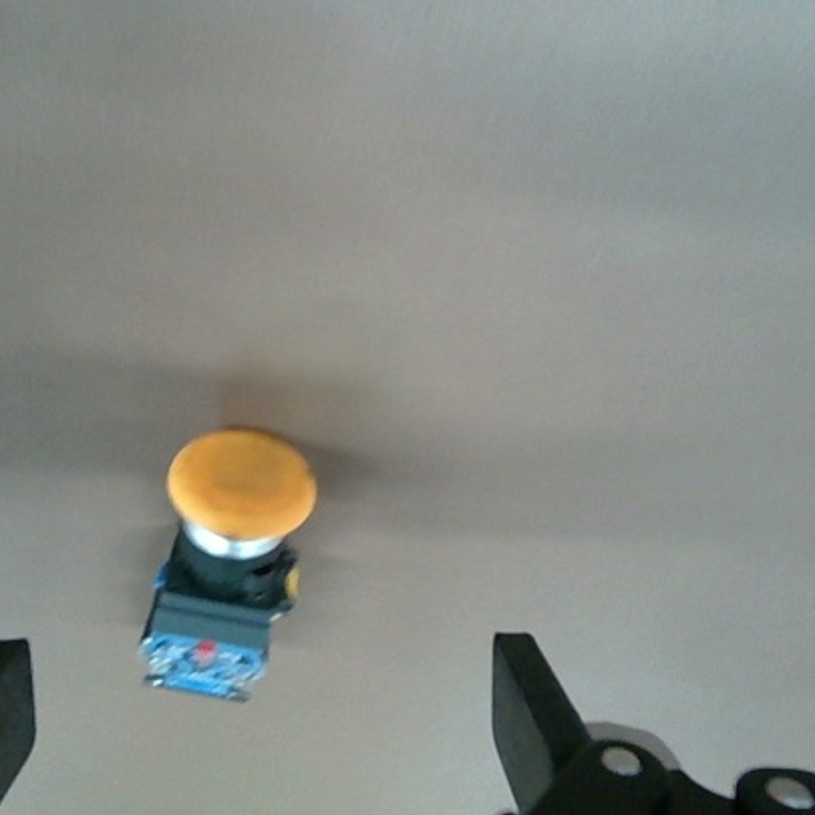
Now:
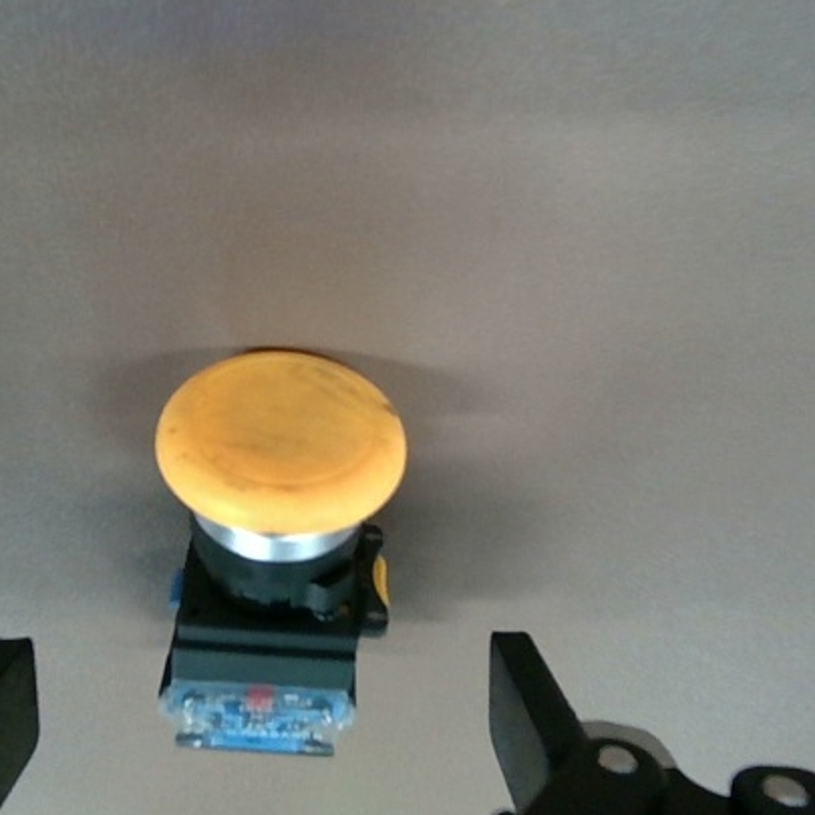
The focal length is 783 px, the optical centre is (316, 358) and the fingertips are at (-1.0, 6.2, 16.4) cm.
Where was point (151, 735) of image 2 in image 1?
[129, 675]
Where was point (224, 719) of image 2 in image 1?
[180, 665]
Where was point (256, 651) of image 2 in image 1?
[208, 616]
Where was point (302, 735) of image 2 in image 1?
[229, 682]
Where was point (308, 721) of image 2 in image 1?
[235, 672]
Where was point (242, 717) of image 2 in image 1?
[192, 664]
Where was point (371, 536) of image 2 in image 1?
[289, 555]
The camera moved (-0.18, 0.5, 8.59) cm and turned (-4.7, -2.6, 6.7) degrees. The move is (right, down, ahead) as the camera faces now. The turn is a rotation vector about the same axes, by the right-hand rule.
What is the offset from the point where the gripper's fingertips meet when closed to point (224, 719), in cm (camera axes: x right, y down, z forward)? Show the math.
Match in image 1: (180, 665)
Lens distortion: small
Corrected for the turn = (180, 665) rotated by (4.7, 2.6, -6.7) degrees = (251, 603)
Disparity in y = 603 - 719 = -116 px
Pixels from centre = 603 - 358 = 245 px
Depth = (focal length * move down - pixels from centre * move ahead) / disparity = (783 * 0.5 - 245 * 8.59) / (-116) = (391.5 - 2104.55) / (-116) = -1713.05 / (-116) = 14.8 cm
Right of the camera = (x - centre x) * depth / focal length = (224 - 316) * 14.8 / 783 = -1.7 cm
Down from the camera = (y - centre y) * depth / focal length = (719 - 358) * 14.8 / 783 = 6.8 cm
From the fingertips = (right, down, depth) - fingertips = (-1.7, 6.8, 14.8) - (-1.0, 6.2, 16.4) = (-0.7, 0.6, -1.6) cm
If I closed now, would that point be between the fingertips? yes
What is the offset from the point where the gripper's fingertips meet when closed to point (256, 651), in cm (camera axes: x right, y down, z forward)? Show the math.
Match in image 1: (208, 616)
Lens distortion: small
Corrected for the turn = (208, 616) rotated by (4.7, 2.6, -6.7) degrees = (272, 554)
Disparity in y = 554 - 651 = -97 px
Pixels from centre = 554 - 358 = 196 px
Depth = (focal length * move down - pixels from centre * move ahead) / disparity = (783 * 0.5 - 196 * 8.59) / (-97) = (391.5 - 1683.64) / (-97) = -1292.14 / (-97) = 13.3 cm
Right of the camera = (x - centre x) * depth / focal length = (256 - 316) * 13.3 / 783 = -1.0 cm
Down from the camera = (y - centre y) * depth / focal length = (651 - 358) * 13.3 / 783 = 5.0 cm
From the fingertips = (right, down, depth) - fingertips = (-1.0, 5.0, 13.3) - (-1.0, 6.2, 16.4) = (0.0, -1.2, -3.1) cm
If I closed now, would that point be between the fingertips? maybe
